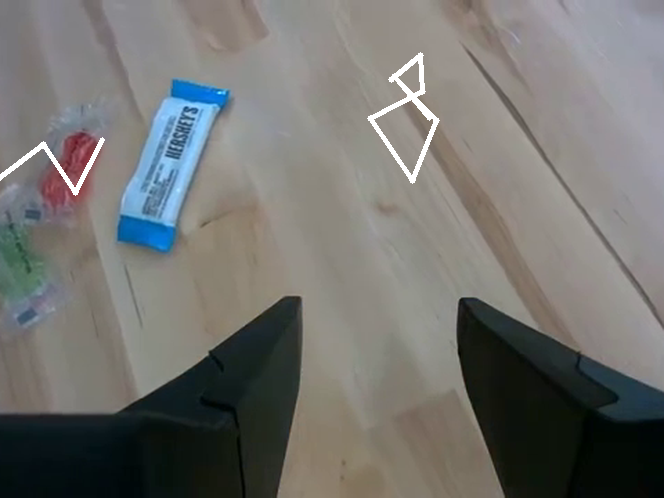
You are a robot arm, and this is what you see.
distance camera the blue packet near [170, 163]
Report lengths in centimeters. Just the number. 23.6
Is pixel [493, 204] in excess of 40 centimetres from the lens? No
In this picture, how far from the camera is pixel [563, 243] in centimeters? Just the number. 19.5
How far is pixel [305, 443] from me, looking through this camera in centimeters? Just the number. 19.4
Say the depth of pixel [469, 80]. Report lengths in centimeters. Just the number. 22.6
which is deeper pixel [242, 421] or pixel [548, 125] pixel [548, 125]
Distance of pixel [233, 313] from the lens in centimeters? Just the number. 21.7
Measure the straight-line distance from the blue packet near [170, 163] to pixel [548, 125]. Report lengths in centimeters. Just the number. 18.9
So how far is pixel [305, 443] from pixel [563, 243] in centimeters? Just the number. 14.2
